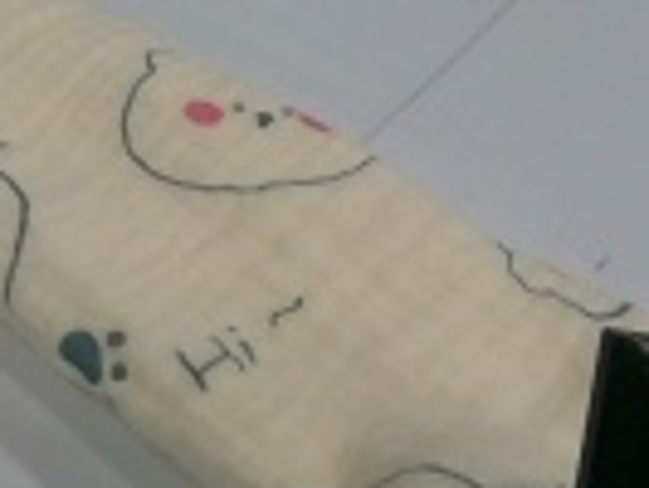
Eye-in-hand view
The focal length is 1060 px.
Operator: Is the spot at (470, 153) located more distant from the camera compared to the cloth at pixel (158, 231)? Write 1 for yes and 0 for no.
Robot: 1
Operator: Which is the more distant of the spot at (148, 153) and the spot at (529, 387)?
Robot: The spot at (148, 153).
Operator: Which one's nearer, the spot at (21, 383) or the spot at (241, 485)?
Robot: The spot at (241, 485).
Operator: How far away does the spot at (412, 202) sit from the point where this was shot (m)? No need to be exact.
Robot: About 0.20 metres.
